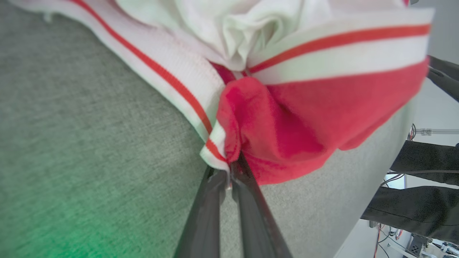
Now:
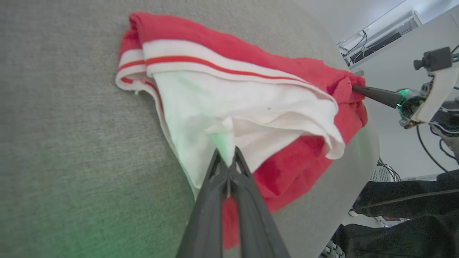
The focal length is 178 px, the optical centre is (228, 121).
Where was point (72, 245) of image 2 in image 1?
out of view
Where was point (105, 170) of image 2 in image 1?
out of view
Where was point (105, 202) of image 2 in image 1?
out of view
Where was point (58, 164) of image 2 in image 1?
out of view
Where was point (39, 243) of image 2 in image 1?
out of view
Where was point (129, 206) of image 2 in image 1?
out of view
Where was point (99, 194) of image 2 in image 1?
out of view
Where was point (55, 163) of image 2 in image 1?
out of view
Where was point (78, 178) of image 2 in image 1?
out of view
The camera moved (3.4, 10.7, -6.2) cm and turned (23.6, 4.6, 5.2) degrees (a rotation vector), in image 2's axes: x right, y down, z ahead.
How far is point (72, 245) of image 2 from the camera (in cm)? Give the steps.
Match in image 1: out of view, so can't triangulate
Depth ≈ 8.3 cm
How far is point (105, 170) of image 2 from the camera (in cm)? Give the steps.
Match in image 1: out of view, so can't triangulate
Depth ≈ 9.9 cm
